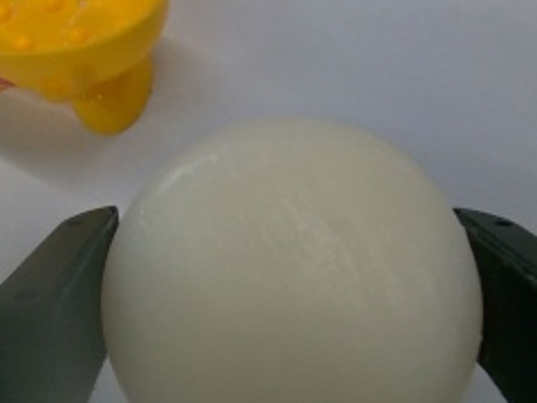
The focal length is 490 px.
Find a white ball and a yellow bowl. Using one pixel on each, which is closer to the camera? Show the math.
White ball: at (291, 301), depth ≈ 6.8 cm
Yellow bowl: at (34, 14), depth ≈ 18.7 cm
Depths: 6.8 < 18.7
Answer: white ball
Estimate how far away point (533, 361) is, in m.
0.071
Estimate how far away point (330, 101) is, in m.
0.184
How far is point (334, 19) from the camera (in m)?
0.197
